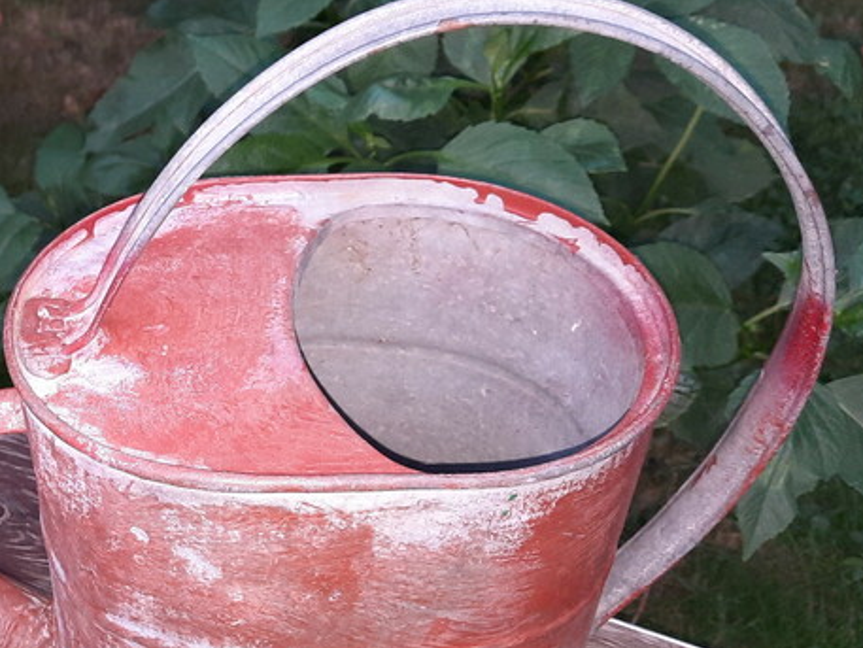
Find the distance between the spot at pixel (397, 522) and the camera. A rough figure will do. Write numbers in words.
Ninety centimetres.
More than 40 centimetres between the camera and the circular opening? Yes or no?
Yes.
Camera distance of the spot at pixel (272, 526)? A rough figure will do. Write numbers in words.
Ninety-one centimetres.
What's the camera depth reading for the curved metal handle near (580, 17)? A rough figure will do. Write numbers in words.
Eighty-six centimetres.
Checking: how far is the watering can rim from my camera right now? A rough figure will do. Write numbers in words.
Ninety centimetres.
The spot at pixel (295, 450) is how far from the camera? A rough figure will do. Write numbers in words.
Ninety-two centimetres.
